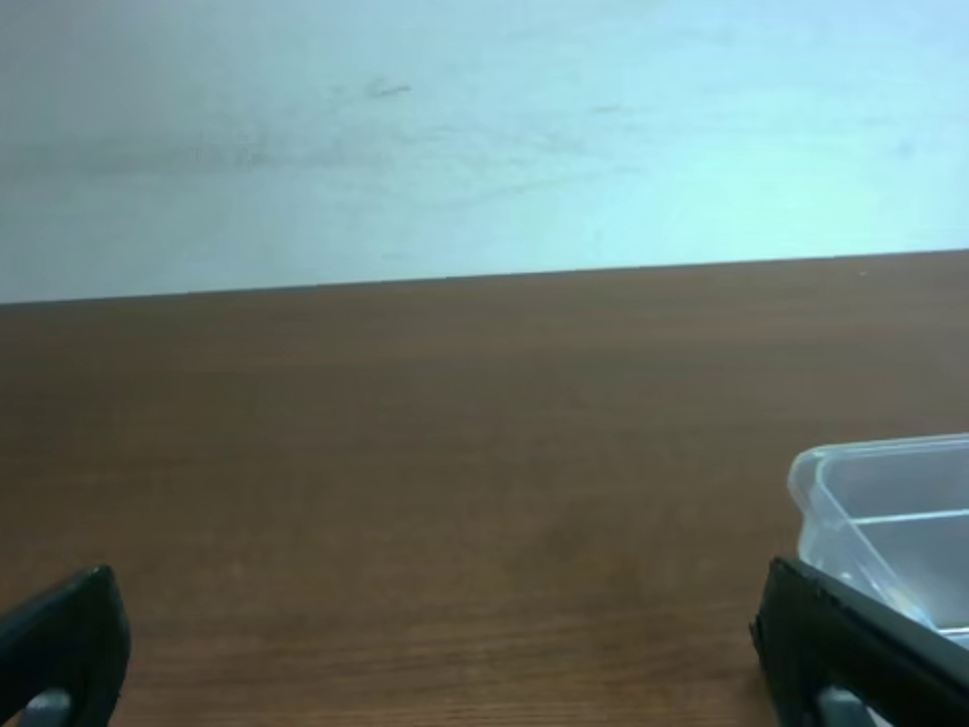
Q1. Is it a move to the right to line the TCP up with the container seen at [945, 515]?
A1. yes

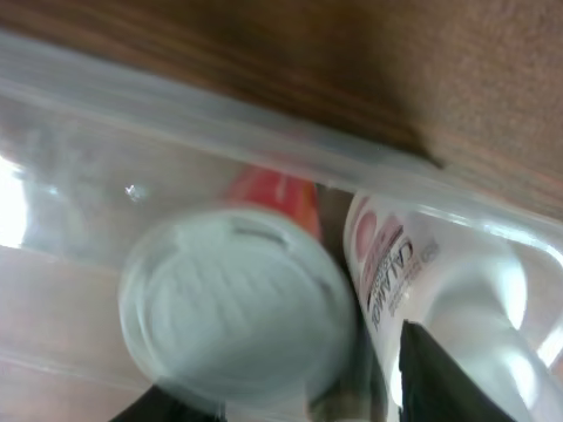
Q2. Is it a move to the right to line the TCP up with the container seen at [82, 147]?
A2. no

